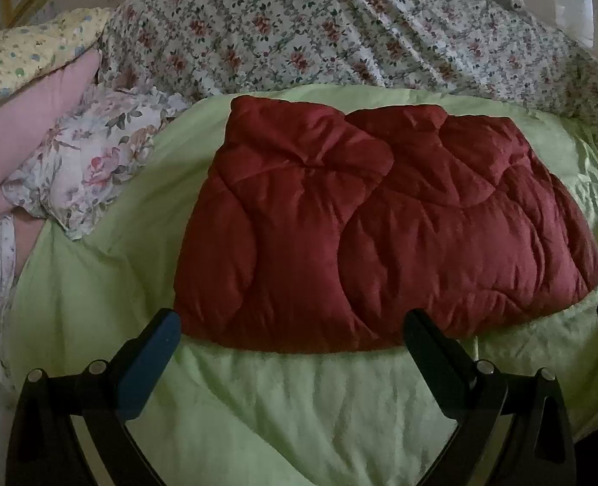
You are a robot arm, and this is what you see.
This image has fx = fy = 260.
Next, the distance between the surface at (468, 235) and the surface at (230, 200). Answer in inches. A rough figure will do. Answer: Close to 8 in.
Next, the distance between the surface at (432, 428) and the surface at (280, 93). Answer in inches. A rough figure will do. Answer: Close to 23 in.
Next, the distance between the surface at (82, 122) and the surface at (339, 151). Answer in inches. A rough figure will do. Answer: Close to 21 in.
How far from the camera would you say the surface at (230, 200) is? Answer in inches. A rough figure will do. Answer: 9 in or so.
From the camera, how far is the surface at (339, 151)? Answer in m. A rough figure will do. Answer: About 0.25 m from the camera.
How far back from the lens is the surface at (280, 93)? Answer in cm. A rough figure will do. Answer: Looks like 49 cm.
